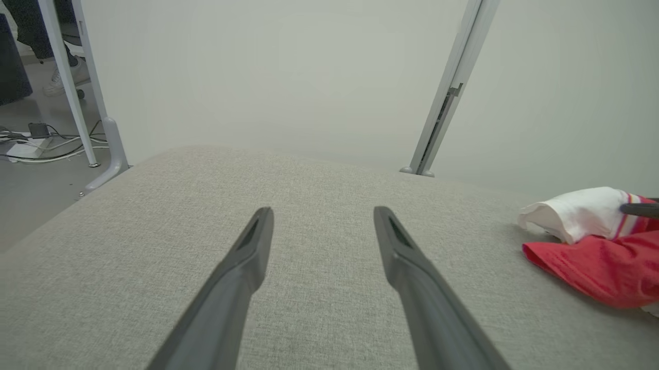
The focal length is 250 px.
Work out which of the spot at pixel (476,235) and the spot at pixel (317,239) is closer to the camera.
spot at pixel (317,239)
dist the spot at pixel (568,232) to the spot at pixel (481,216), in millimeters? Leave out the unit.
98
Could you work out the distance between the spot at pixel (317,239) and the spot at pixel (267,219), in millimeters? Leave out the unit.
169
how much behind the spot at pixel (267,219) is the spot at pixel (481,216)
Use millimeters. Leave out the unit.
252
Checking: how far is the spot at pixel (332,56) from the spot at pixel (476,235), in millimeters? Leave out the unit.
560
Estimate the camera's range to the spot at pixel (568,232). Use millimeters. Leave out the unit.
261
